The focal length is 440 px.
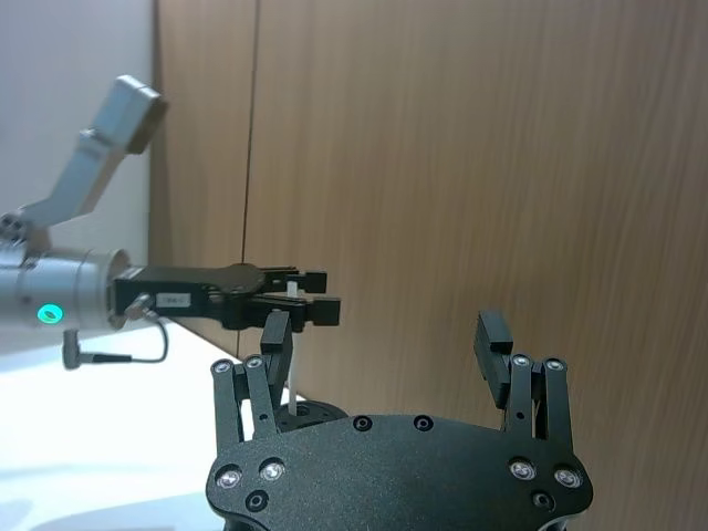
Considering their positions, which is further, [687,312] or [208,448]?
[208,448]

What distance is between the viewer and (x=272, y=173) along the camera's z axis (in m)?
0.72

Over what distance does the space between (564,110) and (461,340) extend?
0.778 ft

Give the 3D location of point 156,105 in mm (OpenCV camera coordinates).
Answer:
(-128, -102, 276)

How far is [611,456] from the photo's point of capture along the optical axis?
360 mm

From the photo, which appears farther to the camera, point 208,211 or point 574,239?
point 208,211

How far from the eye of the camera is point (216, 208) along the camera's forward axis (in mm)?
893

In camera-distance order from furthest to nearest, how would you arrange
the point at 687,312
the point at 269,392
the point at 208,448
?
1. the point at 208,448
2. the point at 687,312
3. the point at 269,392

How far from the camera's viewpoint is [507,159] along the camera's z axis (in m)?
0.41

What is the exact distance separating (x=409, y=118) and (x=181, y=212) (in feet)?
2.27

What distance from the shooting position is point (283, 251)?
69.5cm

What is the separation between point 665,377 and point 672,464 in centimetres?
6.7

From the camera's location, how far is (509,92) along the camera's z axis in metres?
0.41

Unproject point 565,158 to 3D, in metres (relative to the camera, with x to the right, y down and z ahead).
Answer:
(0.183, -0.093, 0.378)

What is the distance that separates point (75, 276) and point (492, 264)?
34.7 cm

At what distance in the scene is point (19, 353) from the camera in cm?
74.5

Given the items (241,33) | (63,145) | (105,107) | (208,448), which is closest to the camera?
(105,107)

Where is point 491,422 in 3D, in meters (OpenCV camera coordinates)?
(0.135, 0.156, 0.430)

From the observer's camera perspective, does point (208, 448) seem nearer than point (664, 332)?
No

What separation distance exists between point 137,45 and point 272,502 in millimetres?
1245

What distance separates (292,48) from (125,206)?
69.1 cm

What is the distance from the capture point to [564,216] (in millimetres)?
380

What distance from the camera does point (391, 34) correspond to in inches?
20.81
